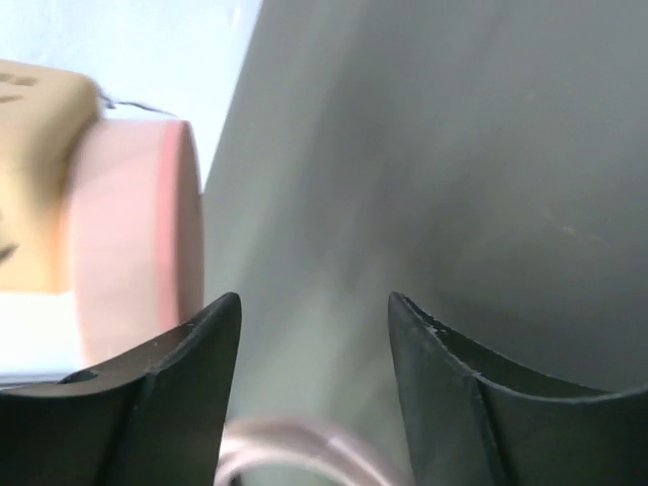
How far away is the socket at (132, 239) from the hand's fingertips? Roughly 6.9 cm
